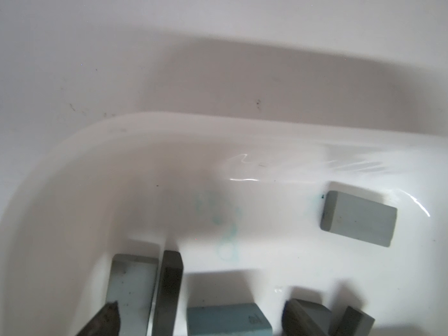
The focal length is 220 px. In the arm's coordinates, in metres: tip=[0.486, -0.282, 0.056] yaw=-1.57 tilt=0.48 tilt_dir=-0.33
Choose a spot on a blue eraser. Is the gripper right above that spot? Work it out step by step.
Blue eraser: at (228, 328)
Going straight down, the gripper lands at: (188, 277)
Offset right in the picture ≈ 0.019 m
Offset up in the picture ≈ -0.020 m
Picture right, in the arm's axes = (cos(yaw), sin(yaw)) = (cos(-1.57), sin(-1.57)) = (0.001, -1.000)
Picture up, in the arm's axes = (-sin(yaw), cos(yaw)) = (1.000, 0.001)
Move = offset right × picture right + offset up × picture up = 0.019 × (0.001, -1.000) + (-0.020) × (1.000, 0.001) = (-0.020, -0.019) m
Goal = tip + move = (0.486, -0.282) + (-0.020, -0.019) = (0.466, -0.301) m
Length of the move = √((-0.020)² + (-0.019)²) = 0.028 m
Lined up (within 0.02 m)? 0.028 ≥ 0.02, so no
